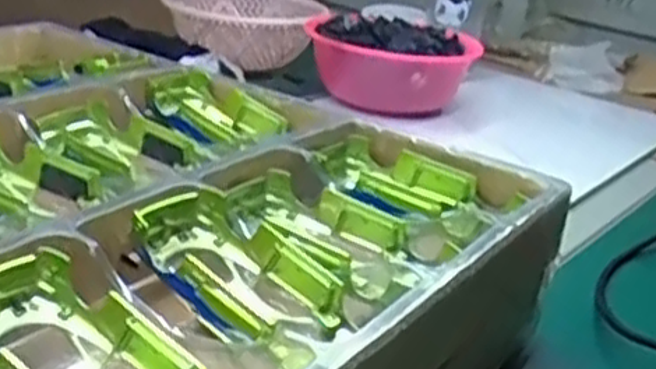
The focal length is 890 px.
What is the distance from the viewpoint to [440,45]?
968 mm

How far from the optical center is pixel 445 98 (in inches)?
37.49

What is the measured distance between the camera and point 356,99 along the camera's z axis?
37.20 inches

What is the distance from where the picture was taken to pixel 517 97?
1275 mm

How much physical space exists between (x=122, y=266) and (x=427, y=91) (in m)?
0.570

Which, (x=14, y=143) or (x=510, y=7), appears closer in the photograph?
(x=14, y=143)

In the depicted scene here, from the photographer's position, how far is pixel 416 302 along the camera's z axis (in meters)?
0.363

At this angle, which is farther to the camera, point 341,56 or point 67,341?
point 341,56

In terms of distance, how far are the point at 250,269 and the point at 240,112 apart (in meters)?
0.211

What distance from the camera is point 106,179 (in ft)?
1.604

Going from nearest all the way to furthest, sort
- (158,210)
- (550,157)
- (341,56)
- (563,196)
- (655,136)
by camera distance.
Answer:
1. (158,210)
2. (563,196)
3. (341,56)
4. (655,136)
5. (550,157)

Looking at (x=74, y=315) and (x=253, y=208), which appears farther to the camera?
(x=253, y=208)

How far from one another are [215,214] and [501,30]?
2.859ft

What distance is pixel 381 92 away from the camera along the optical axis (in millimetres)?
924

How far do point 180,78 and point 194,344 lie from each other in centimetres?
28.3

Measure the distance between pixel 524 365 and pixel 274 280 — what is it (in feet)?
0.598

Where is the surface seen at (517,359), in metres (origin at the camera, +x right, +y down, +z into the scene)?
(0.111, 0.103, 0.519)

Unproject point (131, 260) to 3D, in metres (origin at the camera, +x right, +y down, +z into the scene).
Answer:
(-0.091, 0.035, 0.414)

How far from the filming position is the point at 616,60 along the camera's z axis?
3.771ft

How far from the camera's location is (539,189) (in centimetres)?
51.3

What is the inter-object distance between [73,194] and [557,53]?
85.6 cm

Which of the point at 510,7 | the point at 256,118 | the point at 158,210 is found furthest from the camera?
the point at 510,7

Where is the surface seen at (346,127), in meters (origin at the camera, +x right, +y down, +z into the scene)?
(0.012, -0.035, 0.550)
